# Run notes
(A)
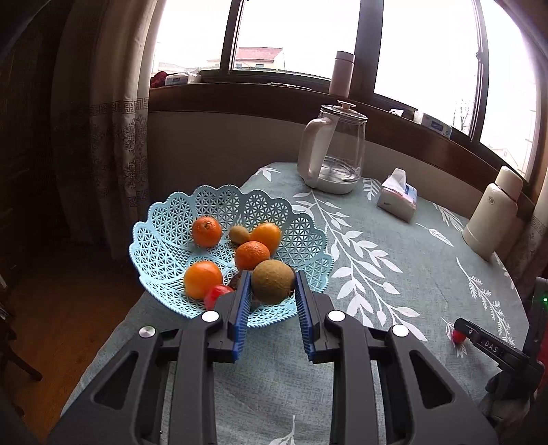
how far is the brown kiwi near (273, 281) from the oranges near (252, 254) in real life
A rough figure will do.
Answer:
12 cm
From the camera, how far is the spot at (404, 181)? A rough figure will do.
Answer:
46 cm
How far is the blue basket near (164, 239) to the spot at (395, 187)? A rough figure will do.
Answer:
48 cm
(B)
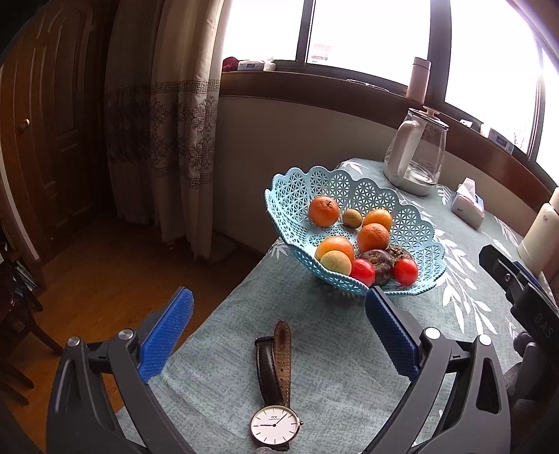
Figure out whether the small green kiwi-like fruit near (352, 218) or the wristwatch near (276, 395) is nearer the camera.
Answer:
The wristwatch
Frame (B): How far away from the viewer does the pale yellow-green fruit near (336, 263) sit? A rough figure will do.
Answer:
17 cm
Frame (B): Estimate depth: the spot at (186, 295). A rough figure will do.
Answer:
10 cm
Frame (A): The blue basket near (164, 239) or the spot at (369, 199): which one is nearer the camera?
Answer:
The blue basket near (164, 239)
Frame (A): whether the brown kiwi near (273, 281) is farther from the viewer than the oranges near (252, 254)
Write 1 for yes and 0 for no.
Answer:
0
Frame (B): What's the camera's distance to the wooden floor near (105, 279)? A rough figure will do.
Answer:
91 cm
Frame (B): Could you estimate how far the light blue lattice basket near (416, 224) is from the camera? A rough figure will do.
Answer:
25 cm
